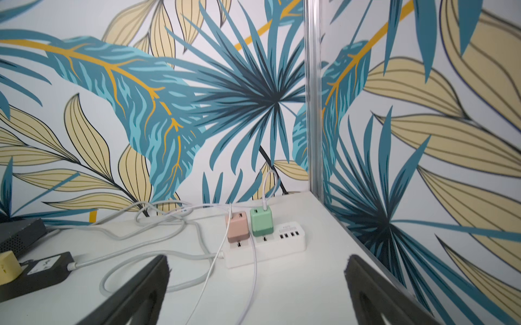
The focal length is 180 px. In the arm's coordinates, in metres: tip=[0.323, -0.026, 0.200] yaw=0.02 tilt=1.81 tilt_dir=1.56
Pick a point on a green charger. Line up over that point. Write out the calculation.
Green charger: at (261, 221)
Where the gripper would land: below the image
Offset right in the image ≈ -0.006 m
Offset up in the image ≈ 0.235 m
Image right, in the arm's axes = (cos(yaw), sin(yaw)) = (cos(0.02), sin(0.02)) = (1.000, 0.020)
Image up, in the arm's axes = (-sin(yaw), cos(yaw)) = (-0.020, 1.000)
Move = offset right * image right + offset up * image up = -0.006 * (1.000, 0.020) + 0.235 * (-0.020, 1.000) = (-0.011, 0.235) m
Goal = tip + move = (0.323, -0.026) + (-0.011, 0.235) = (0.312, 0.209) m
Distance to move = sqrt((-0.011)^2 + 0.235^2) = 0.235 m
Lined up before the move (within 0.02 m)? 0.235 >= 0.02, so no
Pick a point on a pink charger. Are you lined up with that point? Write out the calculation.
Pink charger: at (238, 228)
Where the gripper would land: below the image
Offset right in the image ≈ -0.050 m
Offset up in the image ≈ 0.225 m
Image right, in the arm's axes = (cos(yaw), sin(yaw)) = (cos(0.02), sin(0.02)) = (1.000, 0.020)
Image up, in the arm's axes = (-sin(yaw), cos(yaw)) = (-0.020, 1.000)
Move = offset right * image right + offset up * image up = -0.050 * (1.000, 0.020) + 0.225 * (-0.020, 1.000) = (-0.055, 0.224) m
Goal = tip + move = (0.323, -0.026) + (-0.055, 0.224) = (0.268, 0.198) m
Distance to move = sqrt((-0.055)^2 + 0.224^2) = 0.231 m
Lined up (within 0.02 m)? 0.231 >= 0.02, so no
